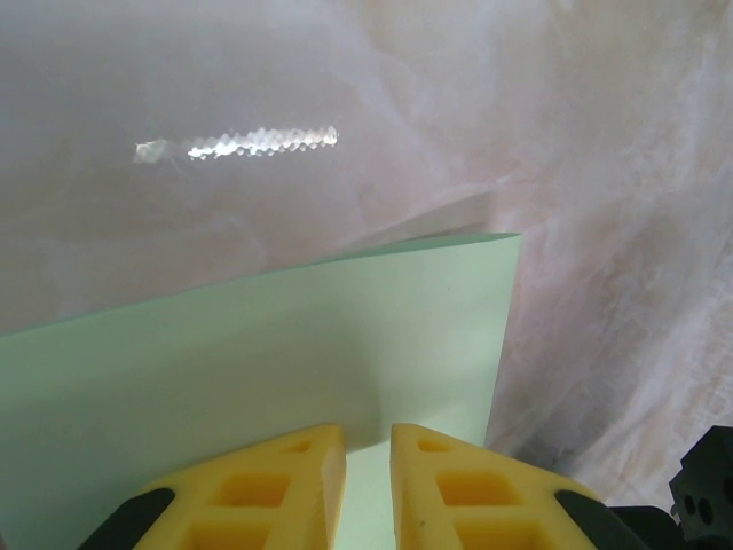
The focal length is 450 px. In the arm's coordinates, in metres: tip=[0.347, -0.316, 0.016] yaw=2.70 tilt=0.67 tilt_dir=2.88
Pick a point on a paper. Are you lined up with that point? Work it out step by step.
Paper: pixel (286, 344)
Where the gripper would land if lowered vertically: (363, 443)
Offset right in the image ≈ -0.017 m
Offset up in the image ≈ 0.029 m
Image right, in the arm's axes = (cos(yaw), sin(yaw)) = (cos(2.70), sin(2.70)) = (-0.904, 0.427)
Image up, in the arm's axes = (-sin(yaw), cos(yaw)) = (-0.427, -0.904)
Move = offset right · image right + offset up · image up = -0.017 · (-0.904, 0.427) + 0.029 · (-0.427, -0.904) = (0.003, -0.033) m
Goal = tip + move = (0.347, -0.316) + (0.003, -0.033) = (0.350, -0.349) m
Length of the move = √(0.003² + (-0.033)²) = 0.033 m
Lined up (within 0.02 m)? 0.033 ≥ 0.02, so no
